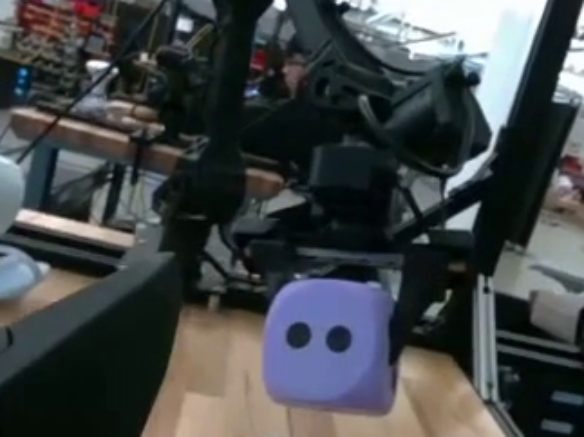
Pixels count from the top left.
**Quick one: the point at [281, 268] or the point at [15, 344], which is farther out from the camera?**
the point at [281, 268]

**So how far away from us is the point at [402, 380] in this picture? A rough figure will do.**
665 millimeters

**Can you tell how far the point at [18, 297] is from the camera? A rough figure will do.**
633 millimeters

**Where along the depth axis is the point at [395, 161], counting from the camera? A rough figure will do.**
419 millimeters

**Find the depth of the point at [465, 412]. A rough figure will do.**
627 millimeters

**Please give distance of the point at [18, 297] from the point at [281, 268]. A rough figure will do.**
333 millimeters

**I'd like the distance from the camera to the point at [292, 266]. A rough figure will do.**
448 millimeters

